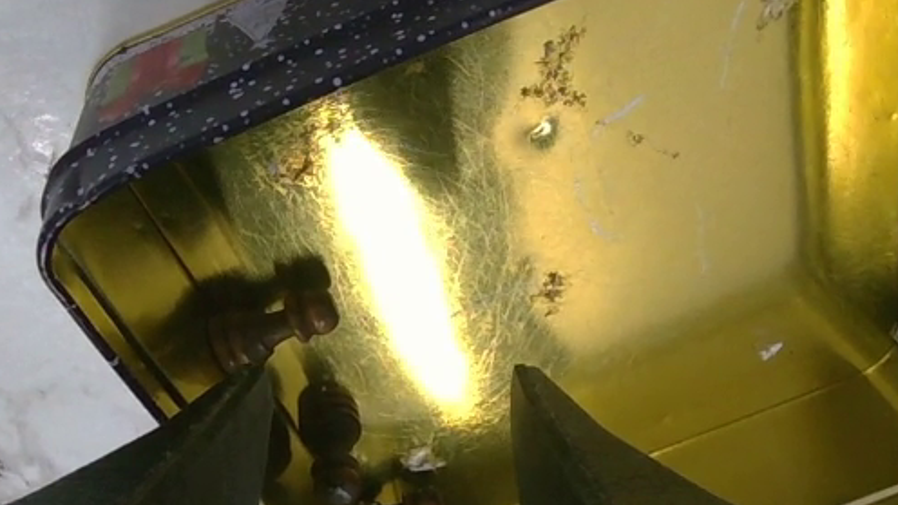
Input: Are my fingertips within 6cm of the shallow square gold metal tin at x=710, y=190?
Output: no
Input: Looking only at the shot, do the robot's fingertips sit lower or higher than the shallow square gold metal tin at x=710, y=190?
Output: lower
